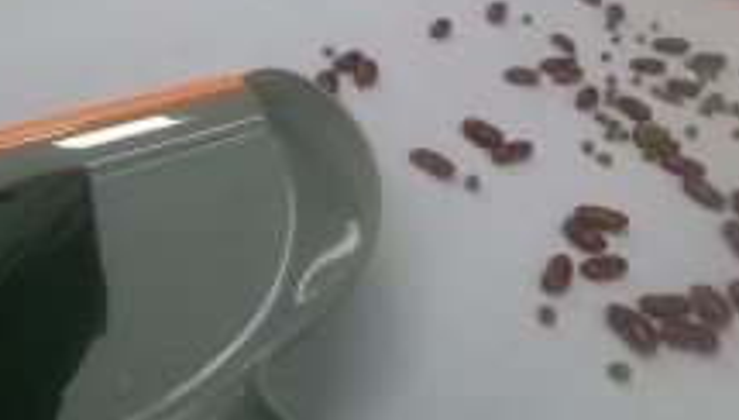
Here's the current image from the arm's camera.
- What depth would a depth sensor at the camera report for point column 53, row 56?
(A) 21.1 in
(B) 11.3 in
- B
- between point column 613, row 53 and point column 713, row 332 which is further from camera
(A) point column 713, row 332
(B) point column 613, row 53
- B
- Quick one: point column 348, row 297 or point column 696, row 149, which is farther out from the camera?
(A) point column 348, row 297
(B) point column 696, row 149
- B
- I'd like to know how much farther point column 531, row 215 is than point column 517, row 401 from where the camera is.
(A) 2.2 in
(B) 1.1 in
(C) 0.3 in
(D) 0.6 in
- A
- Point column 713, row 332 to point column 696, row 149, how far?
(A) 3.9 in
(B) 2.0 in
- A
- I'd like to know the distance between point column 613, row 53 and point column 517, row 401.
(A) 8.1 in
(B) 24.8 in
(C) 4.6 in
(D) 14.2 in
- A
